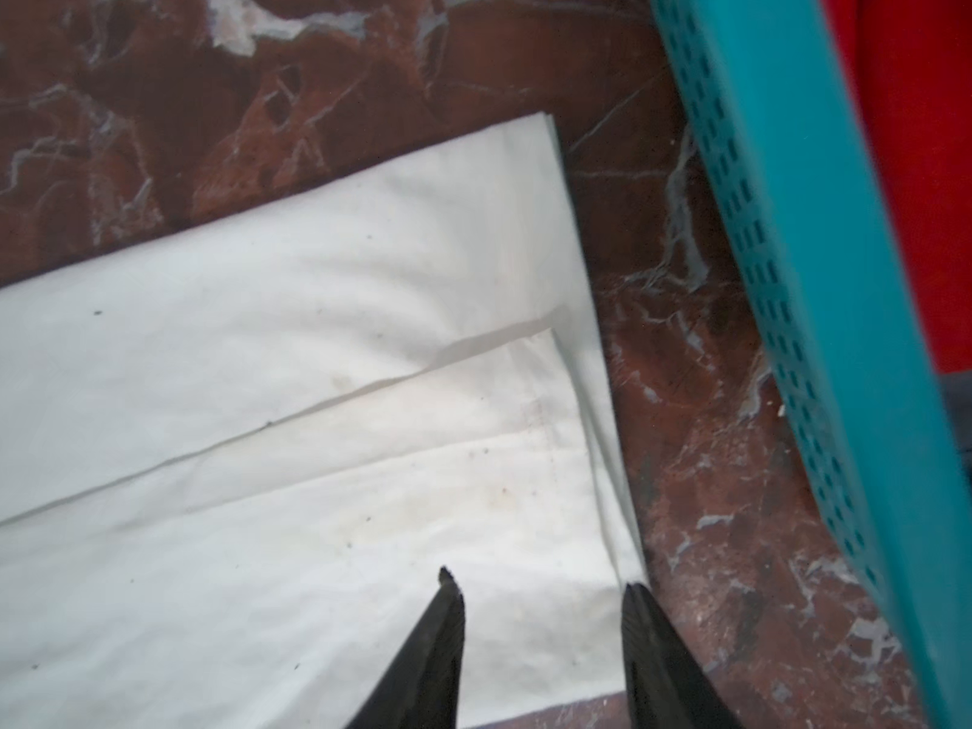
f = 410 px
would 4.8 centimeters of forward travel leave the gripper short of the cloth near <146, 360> Yes
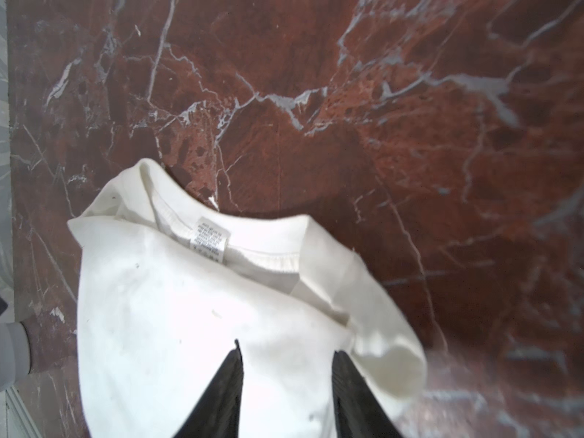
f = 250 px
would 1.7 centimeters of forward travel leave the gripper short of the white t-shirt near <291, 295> Yes
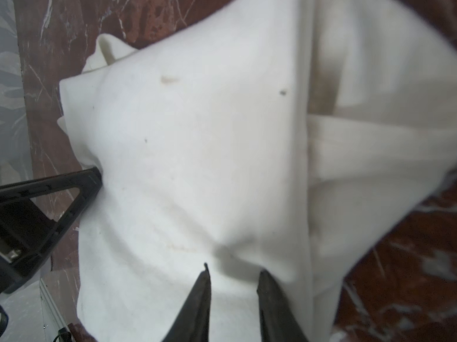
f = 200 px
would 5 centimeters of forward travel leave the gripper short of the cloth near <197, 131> No
